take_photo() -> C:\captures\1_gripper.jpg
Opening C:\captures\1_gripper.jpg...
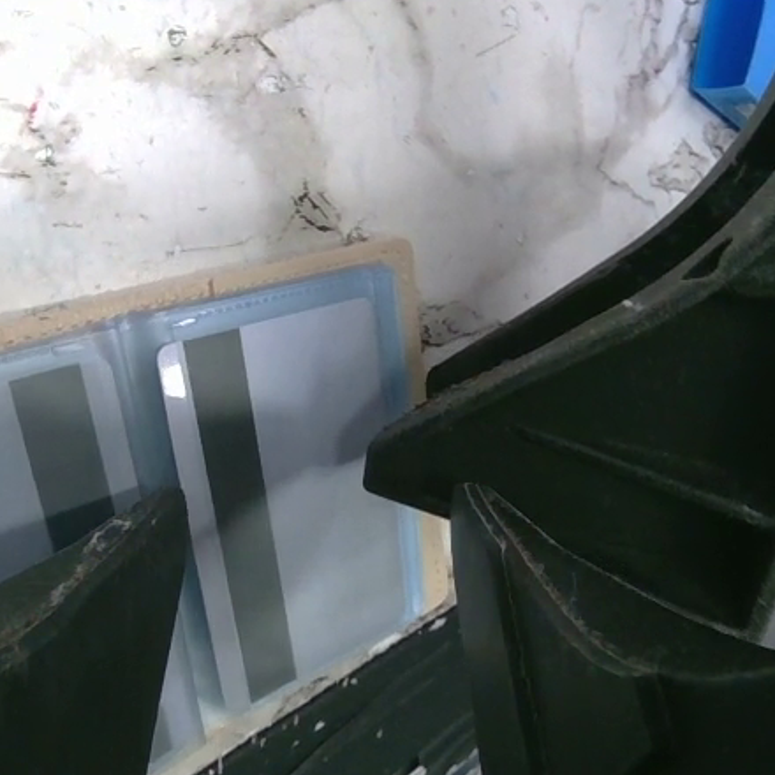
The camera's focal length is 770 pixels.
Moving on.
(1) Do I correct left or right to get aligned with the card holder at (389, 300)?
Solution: For alignment with the card holder at (389, 300), the direction of travel is right.
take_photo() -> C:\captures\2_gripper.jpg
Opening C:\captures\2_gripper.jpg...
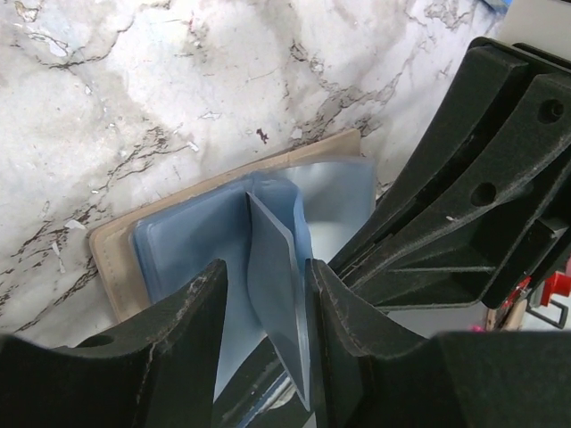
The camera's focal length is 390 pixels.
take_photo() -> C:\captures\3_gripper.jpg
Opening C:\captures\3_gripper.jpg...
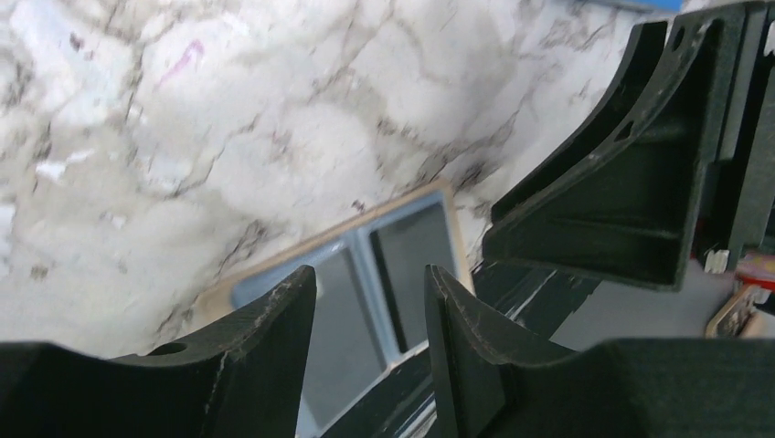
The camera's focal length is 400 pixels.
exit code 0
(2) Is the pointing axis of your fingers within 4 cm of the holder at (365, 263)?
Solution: Nope.
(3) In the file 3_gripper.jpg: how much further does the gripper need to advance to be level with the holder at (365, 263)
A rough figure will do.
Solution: Along the gripper's pointing direction, the holder at (365, 263) lies ahead of the fingertips by 5 cm.
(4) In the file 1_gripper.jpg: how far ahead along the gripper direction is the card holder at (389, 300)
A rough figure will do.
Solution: The approach depth from the fingertips to the card holder at (389, 300) is about 6 cm.
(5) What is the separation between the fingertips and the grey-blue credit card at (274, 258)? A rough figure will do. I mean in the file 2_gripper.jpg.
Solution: Distance from the claw tips to the grey-blue credit card at (274, 258) is estimated at 1 cm.
